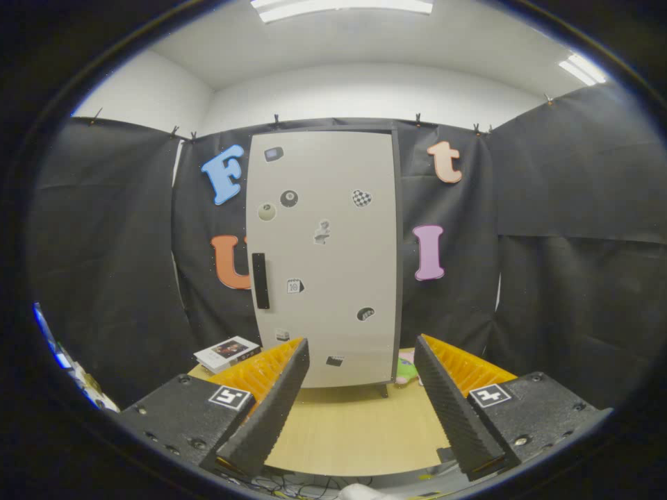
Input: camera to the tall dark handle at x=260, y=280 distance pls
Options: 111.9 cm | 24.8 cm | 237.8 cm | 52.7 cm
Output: 52.7 cm
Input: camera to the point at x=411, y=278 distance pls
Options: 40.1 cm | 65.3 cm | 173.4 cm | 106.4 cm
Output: 106.4 cm
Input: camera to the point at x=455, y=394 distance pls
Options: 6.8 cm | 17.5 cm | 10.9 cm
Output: 6.8 cm
